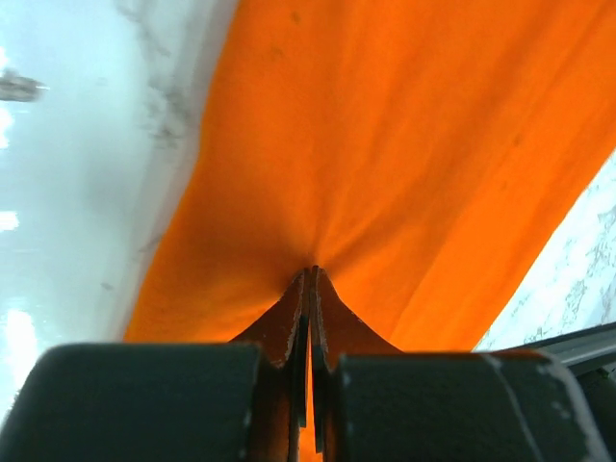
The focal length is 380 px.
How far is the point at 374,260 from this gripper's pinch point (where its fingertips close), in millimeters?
34

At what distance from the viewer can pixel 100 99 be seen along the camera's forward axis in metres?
0.095

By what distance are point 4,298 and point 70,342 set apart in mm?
27

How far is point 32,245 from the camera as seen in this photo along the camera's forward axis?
0.343 feet

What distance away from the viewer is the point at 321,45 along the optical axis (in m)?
0.112

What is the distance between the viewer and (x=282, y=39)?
0.107 m

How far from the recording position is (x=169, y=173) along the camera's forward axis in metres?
0.112

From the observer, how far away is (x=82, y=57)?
0.090 meters

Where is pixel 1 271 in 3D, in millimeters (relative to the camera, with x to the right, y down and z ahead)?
(-87, 11, 104)

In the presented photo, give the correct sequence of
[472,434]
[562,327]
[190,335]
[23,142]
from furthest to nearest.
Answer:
[562,327], [190,335], [23,142], [472,434]

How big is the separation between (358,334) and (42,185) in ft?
0.295

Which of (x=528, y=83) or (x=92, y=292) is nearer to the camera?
(x=92, y=292)

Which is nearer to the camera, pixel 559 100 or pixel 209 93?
pixel 209 93

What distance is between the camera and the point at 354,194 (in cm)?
14.4

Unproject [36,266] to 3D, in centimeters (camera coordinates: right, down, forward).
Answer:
(-8.0, 1.0, 10.8)

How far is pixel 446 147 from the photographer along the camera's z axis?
15.6 cm

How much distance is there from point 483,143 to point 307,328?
4.80 inches

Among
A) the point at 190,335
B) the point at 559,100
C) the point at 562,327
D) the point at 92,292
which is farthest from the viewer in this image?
the point at 562,327

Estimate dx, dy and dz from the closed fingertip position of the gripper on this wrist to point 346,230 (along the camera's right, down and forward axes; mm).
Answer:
(15, -19, 1)

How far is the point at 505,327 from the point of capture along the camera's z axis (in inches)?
10.31

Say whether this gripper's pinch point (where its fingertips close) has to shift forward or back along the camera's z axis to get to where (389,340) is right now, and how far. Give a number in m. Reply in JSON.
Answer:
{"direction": "forward", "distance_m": 0.051}

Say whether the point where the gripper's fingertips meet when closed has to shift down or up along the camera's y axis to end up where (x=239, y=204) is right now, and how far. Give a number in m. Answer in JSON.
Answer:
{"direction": "up", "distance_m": 0.028}

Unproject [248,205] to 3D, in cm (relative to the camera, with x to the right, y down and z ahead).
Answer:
(-2.2, -0.9, 12.7)

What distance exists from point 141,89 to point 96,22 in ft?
0.055

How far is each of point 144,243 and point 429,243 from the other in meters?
0.123
